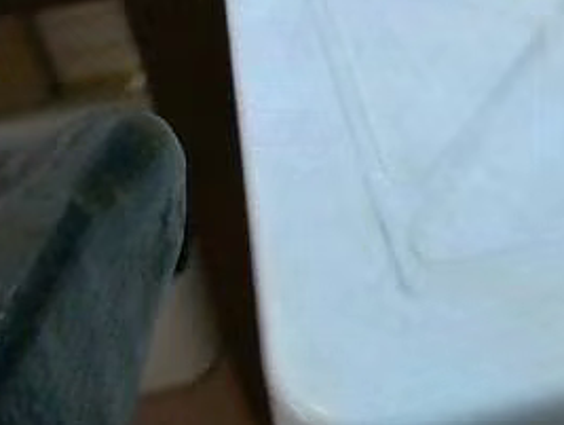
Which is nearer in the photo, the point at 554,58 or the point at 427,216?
the point at 427,216

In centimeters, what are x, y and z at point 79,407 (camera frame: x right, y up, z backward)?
(-1.7, -1.6, -7.8)

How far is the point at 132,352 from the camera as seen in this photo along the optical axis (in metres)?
0.092

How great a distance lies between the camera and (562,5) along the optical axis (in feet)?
0.860

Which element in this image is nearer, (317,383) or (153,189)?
(153,189)

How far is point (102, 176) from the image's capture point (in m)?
0.085

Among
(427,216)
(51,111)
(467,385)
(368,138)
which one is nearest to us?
(467,385)

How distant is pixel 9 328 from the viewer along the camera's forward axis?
0.219 ft

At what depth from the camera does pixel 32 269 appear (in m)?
0.071

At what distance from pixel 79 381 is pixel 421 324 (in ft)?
0.336

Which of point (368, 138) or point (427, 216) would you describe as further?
point (368, 138)

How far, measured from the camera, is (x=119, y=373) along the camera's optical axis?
0.288ft

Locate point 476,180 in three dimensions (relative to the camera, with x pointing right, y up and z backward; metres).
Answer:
(0.046, 0.007, -0.202)

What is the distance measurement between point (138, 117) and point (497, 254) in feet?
0.341

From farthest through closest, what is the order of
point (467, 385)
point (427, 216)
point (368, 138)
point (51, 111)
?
point (51, 111), point (368, 138), point (427, 216), point (467, 385)

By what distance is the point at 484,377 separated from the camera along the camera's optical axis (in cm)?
15.5

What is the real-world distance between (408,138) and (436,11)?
0.238ft

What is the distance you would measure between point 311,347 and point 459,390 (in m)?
0.031

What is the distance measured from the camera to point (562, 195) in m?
0.192

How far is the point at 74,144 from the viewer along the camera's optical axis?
0.298 ft

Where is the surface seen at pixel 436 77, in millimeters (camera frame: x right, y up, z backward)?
(44, 39, -240)

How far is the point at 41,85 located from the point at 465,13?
898 millimetres

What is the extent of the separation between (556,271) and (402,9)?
0.132 m
